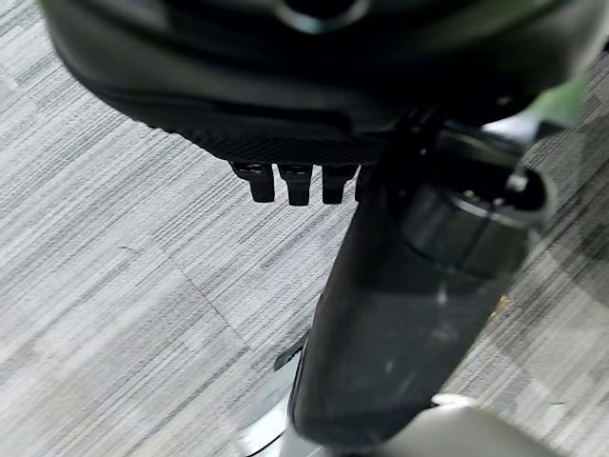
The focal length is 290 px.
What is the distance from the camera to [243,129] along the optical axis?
2.64 inches

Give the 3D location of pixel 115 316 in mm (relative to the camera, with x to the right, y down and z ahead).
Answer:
(-394, 150, 557)

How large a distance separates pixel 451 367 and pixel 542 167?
2.516 feet

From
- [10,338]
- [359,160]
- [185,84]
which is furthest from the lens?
[10,338]

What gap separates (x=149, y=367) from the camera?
55.2 cm

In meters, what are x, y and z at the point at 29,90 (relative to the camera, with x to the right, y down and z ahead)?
(-0.609, -0.311, 0.592)

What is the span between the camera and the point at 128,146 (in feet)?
1.95

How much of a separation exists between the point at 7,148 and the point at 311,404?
0.84 meters

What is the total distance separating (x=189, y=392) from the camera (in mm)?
551

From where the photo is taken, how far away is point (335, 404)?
81 mm

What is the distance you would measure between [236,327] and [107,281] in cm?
26.8

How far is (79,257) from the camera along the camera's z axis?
0.56 meters

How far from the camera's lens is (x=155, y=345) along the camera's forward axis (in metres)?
0.56

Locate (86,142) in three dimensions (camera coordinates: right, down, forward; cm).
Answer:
(-47.8, -19.9, 58.9)

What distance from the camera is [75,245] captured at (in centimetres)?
56.6

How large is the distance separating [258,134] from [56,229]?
70.8 cm

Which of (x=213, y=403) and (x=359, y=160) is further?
(x=213, y=403)

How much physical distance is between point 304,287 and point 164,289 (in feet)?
0.91

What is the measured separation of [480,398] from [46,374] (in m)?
0.84

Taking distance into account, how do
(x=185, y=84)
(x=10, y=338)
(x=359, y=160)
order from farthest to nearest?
(x=10, y=338) > (x=359, y=160) > (x=185, y=84)

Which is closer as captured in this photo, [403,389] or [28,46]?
[403,389]

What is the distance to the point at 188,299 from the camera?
0.57 metres

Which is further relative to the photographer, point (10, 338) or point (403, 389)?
point (10, 338)
